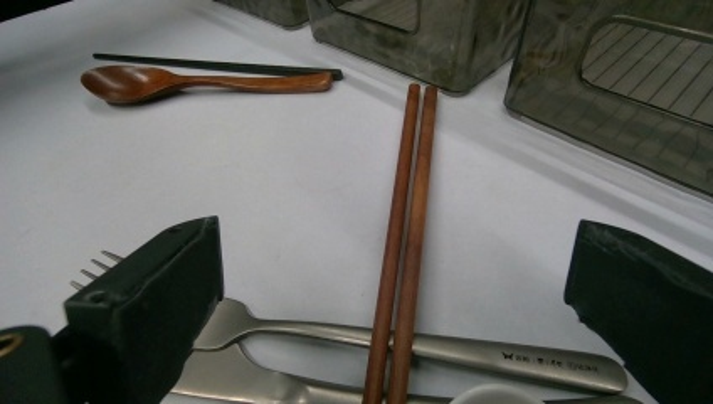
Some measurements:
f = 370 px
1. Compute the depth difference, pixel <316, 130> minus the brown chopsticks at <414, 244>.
7.0 cm
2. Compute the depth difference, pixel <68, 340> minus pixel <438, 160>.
-14.0 cm
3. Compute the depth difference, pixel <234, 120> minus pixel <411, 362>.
11.6 cm
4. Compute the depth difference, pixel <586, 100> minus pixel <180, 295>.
10.4 cm
